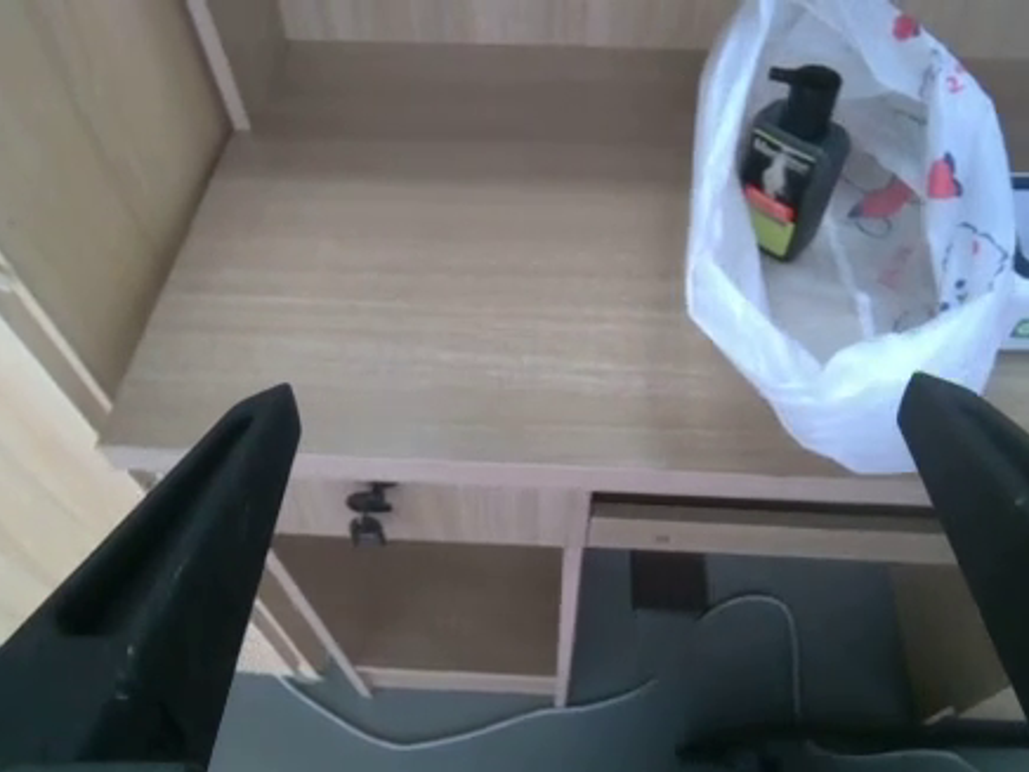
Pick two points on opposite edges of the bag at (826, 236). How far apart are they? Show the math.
Physical size: about 18.6 cm
Opposite edges: (690, 236), (1013, 236)
Apparent size = 1013 - 690 = 323 px
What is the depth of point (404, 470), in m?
0.502
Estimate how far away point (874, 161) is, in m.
0.617
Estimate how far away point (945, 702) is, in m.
1.009
